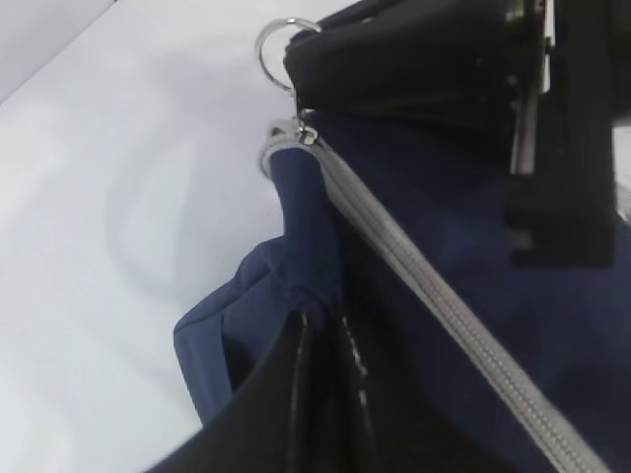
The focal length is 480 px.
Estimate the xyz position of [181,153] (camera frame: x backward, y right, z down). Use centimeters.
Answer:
(-36.7, -10.1, -5.1)

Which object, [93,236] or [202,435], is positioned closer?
[202,435]

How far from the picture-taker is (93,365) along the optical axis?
12.52 inches

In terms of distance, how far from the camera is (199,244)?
1.131 feet

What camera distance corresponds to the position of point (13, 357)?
1.046 feet

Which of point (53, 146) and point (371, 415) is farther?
point (53, 146)

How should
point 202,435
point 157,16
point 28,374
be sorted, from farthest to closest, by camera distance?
point 157,16, point 28,374, point 202,435

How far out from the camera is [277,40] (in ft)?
1.327

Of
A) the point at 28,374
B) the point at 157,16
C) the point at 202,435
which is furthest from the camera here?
the point at 157,16

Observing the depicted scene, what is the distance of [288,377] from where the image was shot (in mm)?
86

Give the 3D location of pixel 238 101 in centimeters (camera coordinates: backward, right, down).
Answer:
(-38.3, -6.1, -9.4)

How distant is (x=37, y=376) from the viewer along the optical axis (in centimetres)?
31.5

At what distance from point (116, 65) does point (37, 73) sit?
0.202 feet

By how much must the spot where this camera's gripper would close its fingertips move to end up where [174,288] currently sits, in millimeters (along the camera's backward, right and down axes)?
(-214, -100, 15)

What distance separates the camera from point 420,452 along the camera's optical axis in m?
0.064

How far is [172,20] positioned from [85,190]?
0.162 metres

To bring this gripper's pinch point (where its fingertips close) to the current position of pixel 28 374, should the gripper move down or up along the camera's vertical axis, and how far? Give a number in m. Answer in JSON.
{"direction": "down", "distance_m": 0.068}

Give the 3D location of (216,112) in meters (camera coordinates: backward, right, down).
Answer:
(-0.379, -0.078, -0.084)

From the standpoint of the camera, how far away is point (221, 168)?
1.193 ft

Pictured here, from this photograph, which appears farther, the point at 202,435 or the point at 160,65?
the point at 160,65

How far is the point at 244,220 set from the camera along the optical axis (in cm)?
35.1

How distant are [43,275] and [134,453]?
13.4 cm

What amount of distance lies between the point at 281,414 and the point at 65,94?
1.260ft

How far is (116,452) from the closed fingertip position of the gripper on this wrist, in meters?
0.247

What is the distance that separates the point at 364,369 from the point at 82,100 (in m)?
0.369

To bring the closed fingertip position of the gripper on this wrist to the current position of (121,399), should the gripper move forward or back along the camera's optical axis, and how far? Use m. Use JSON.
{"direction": "forward", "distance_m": 0.191}

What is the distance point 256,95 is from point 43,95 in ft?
0.542
